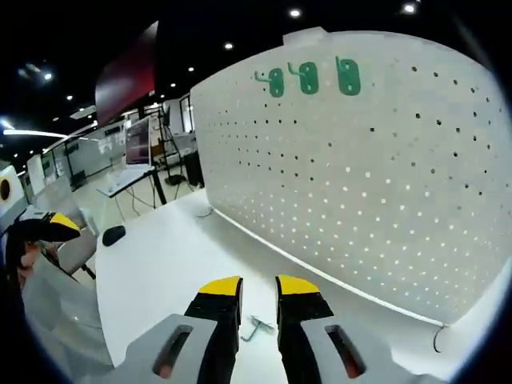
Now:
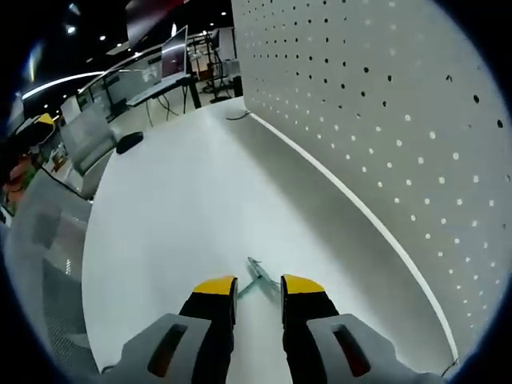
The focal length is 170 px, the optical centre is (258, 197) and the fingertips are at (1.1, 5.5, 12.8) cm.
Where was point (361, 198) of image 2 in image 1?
[316, 267]
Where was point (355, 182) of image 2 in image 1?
[311, 254]
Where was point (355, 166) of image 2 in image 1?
[312, 243]
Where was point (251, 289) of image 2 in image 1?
[255, 332]
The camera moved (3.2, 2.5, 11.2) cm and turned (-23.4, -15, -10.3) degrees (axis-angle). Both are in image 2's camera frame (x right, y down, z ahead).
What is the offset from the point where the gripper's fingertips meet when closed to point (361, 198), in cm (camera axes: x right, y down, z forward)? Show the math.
In image 1: (316, 267)
Lens distortion: too large to triangulate
Estimated depth ≈ 17.7 cm
Right of the camera ≈ 12.3 cm
Down from the camera ≈ 0.0 cm
From the fingertips = (right, down, depth) - fingertips = (12.3, 0.0, 17.7) - (1.1, 5.5, 12.8) = (11.2, -5.5, 4.9) cm
Between the fingers? no
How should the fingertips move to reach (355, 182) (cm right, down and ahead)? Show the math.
In image 1: (311, 254)
Lens distortion: too large to triangulate
Estimated depth ≈ 17.8 cm
Right of the camera ≈ 11.5 cm
Down from the camera ≈ -1.8 cm
From the fingertips = (right, down, depth) - fingertips = (11.5, -1.8, 17.8) - (1.1, 5.5, 12.8) = (10.4, -7.3, 5.0) cm
Between the fingers? no
